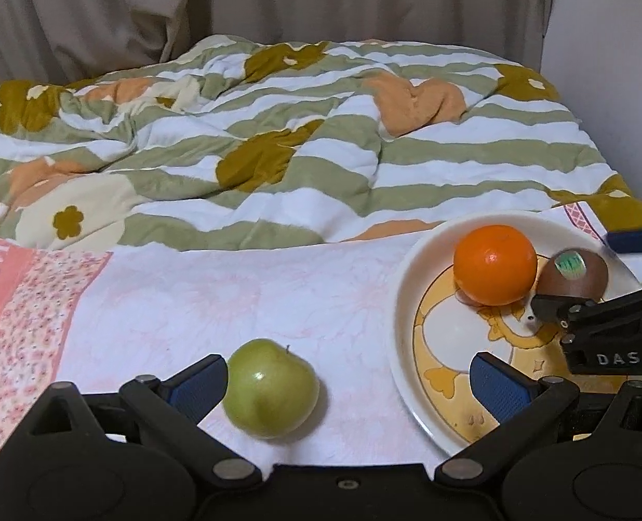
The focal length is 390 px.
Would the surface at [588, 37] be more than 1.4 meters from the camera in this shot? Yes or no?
no
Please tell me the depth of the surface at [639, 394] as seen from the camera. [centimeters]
It's roughly 7.1 centimeters from the lens.
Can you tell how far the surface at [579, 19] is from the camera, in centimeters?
The surface at [579, 19] sits about 74.2 centimeters away.
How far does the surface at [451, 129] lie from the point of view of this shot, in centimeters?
Maybe 71.5 centimeters.
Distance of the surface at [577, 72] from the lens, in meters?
The camera is 0.832 meters from the surface at [577, 72].
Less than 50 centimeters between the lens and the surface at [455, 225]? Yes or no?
yes
